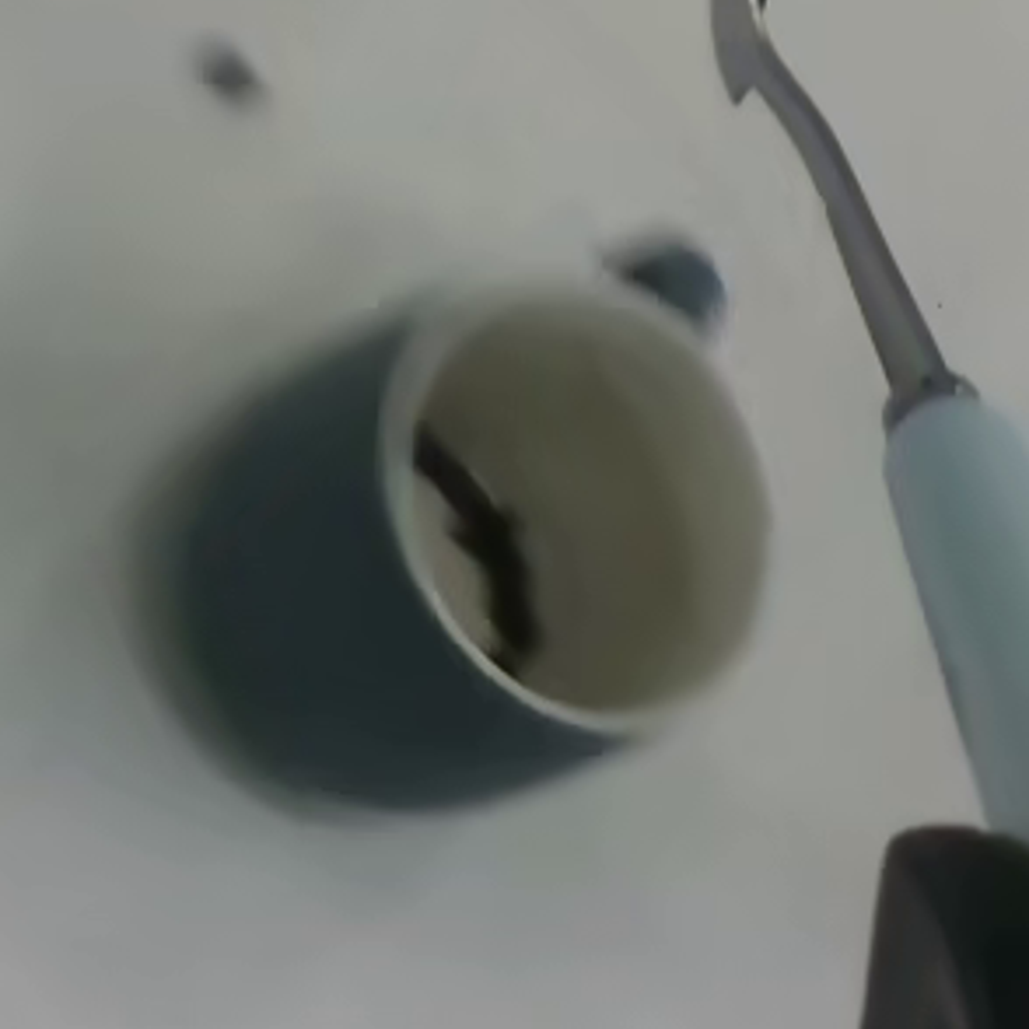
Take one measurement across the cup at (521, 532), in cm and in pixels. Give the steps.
Actual span ≈ 12.3 cm
Edges: (167, 613), (761, 478)
Apparent span = √((761 − 167)² + (613 − 478)²) = 609 px
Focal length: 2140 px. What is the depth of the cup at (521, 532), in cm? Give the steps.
Distance = focal length × actual span / apparent span = 2140 × 12.3 / 609 = 43.2 cm
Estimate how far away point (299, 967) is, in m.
0.432
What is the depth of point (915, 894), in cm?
11.8
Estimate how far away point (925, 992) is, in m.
0.114
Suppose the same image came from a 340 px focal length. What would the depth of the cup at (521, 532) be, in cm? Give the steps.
Distance = focal length × actual span / apparent span = 340 × 12.3 / 609 = 6.9 cm
